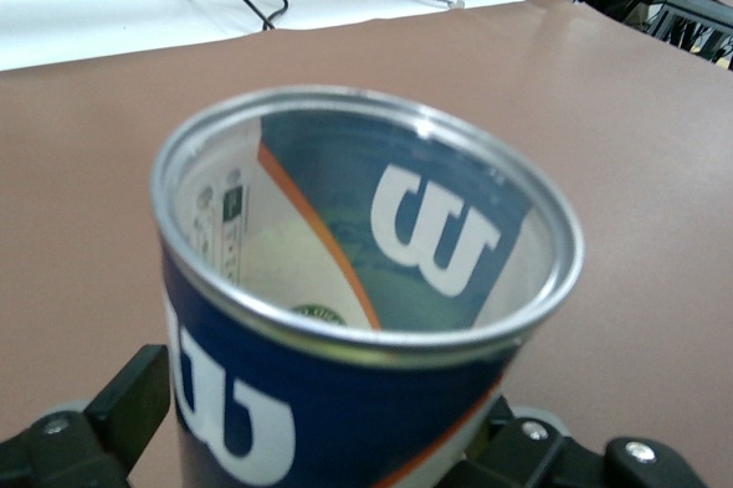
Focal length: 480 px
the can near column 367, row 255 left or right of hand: Right.
